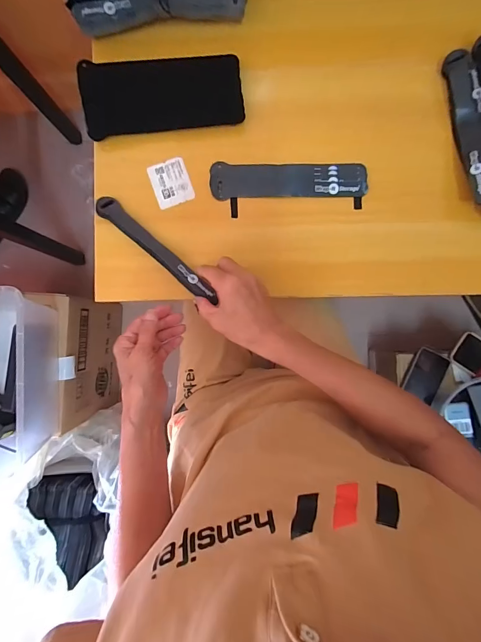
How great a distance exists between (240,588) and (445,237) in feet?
1.426

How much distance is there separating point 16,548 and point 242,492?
59.3 cm

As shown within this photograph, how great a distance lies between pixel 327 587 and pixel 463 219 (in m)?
0.435

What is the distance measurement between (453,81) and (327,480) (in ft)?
1.624

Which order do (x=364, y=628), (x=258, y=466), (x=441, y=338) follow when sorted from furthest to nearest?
(x=441, y=338) → (x=258, y=466) → (x=364, y=628)

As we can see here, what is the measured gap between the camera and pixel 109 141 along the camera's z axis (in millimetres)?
434

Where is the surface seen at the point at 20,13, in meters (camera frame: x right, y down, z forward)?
(-0.443, -0.618, 0.653)

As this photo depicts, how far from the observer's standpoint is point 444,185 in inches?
16.66

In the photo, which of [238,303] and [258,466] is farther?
[238,303]

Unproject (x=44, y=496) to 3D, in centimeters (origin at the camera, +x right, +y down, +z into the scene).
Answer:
(-40.9, 36.6, 67.9)

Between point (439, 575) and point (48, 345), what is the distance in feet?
2.132

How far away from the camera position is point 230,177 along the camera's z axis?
1.398 feet

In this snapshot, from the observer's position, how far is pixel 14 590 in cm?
56.8

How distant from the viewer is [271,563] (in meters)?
0.201

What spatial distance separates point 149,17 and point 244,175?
219 millimetres

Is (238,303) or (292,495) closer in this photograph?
(292,495)

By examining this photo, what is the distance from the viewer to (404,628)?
0.507 feet

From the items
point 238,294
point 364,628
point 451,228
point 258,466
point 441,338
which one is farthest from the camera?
point 441,338

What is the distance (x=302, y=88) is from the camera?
0.449 m

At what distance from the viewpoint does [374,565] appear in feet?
0.605

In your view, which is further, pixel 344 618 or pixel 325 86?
pixel 325 86

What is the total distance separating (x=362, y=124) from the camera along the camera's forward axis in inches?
17.47

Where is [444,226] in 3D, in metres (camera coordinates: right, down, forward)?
(0.260, -0.121, 0.418)
